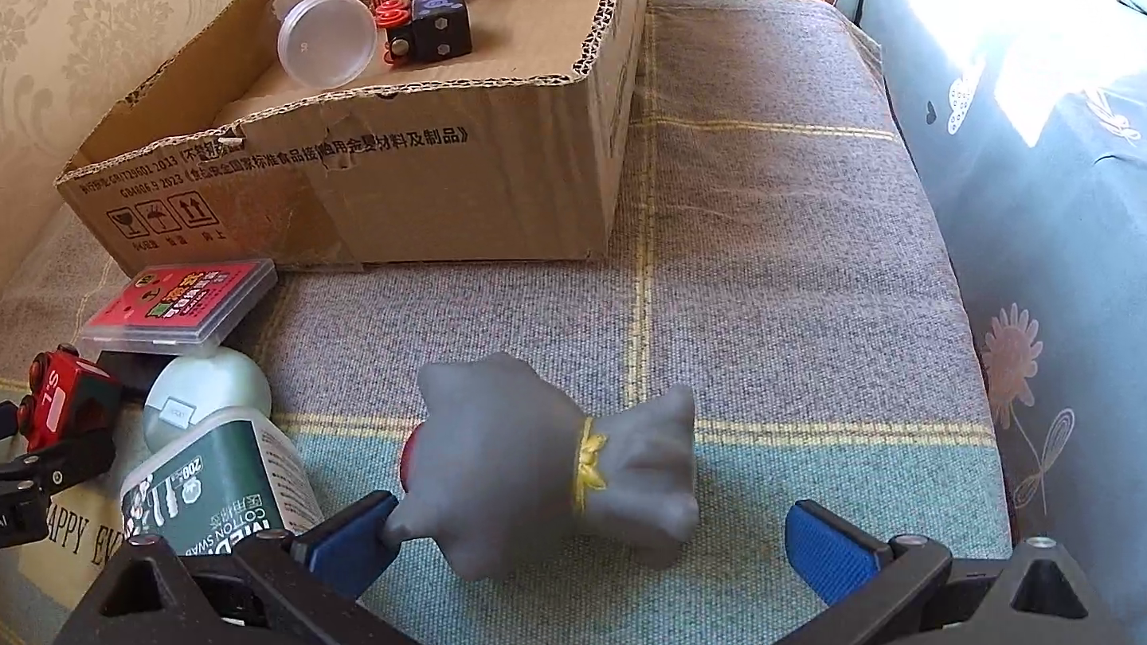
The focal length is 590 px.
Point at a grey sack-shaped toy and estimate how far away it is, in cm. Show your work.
Pixel: (553, 463)
Edge pixels: (403, 452), (698, 505)
Size in the image = √((698 − 403)² + (505 − 452)²) = 300 px
Actual size ≈ 6.5 cm
Depth = focal length × actual size / size in the image = 590 × 6.5 / 300 = 12.8 cm
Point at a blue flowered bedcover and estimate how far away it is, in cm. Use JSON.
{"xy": [1094, 216], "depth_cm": 41.0}
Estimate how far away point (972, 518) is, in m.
0.151
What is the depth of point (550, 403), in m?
0.127
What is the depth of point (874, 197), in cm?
22.3
